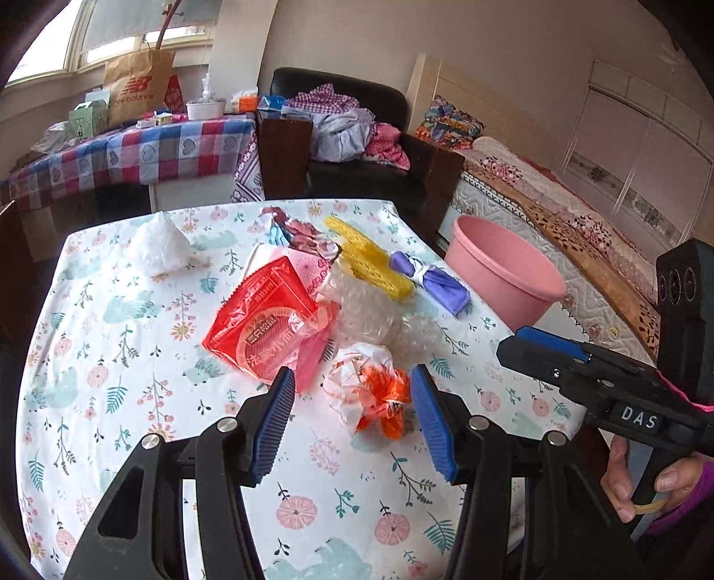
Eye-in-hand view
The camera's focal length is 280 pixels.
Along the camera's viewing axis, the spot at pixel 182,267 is 247 mm out.
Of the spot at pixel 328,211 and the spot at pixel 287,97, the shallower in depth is the spot at pixel 328,211.
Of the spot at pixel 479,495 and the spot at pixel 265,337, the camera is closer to the spot at pixel 479,495.
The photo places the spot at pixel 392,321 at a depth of 200 mm.
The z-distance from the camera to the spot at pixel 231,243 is 295 mm.
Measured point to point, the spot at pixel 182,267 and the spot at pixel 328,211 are 229 mm apart.
